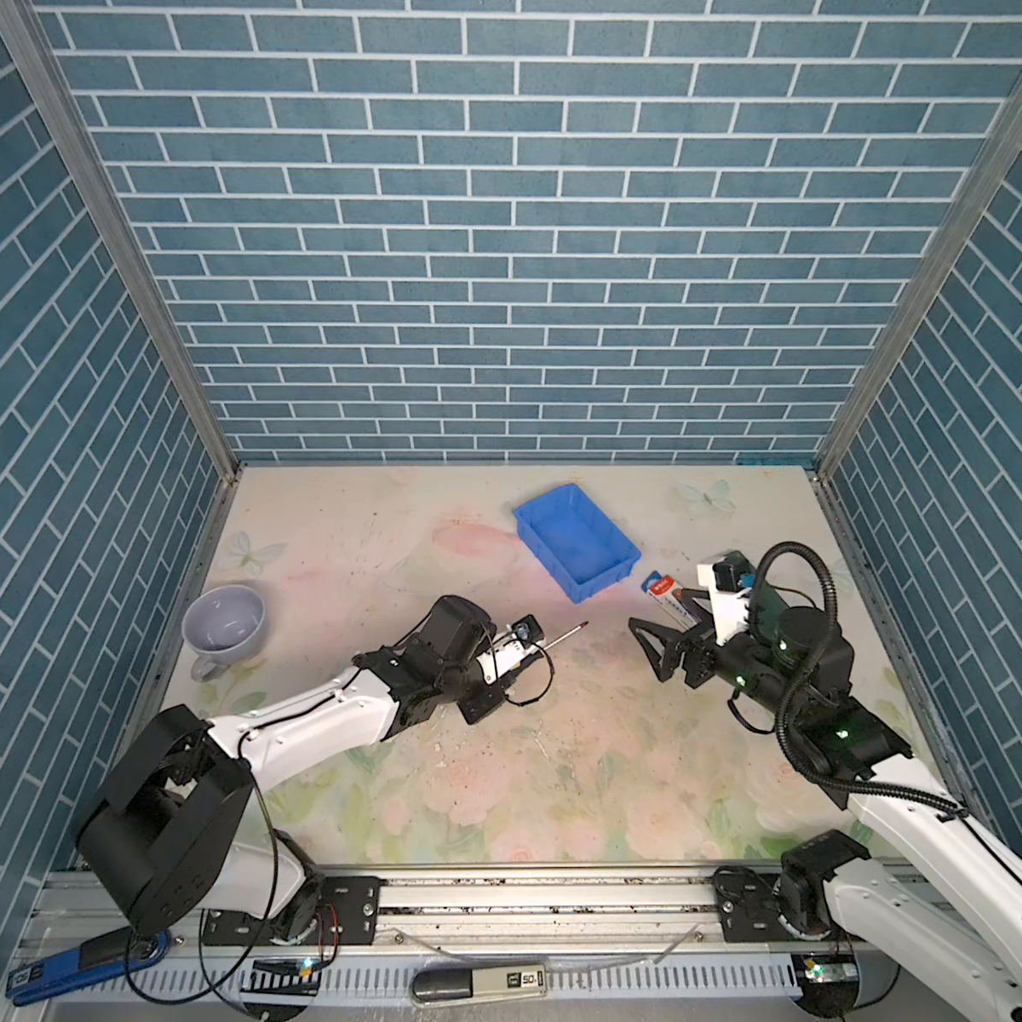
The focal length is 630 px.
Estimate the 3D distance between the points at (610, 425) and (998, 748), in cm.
76.3
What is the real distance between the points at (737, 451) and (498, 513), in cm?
50.7
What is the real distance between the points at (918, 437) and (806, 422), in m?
0.225
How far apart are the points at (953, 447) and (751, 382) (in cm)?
32.5
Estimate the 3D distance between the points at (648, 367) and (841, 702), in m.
0.667
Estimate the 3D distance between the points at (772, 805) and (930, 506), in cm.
52.1
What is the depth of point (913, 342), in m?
1.020
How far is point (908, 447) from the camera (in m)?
1.038
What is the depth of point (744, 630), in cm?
71.0
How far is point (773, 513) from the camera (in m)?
1.173
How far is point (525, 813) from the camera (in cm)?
83.0
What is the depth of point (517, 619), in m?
0.768
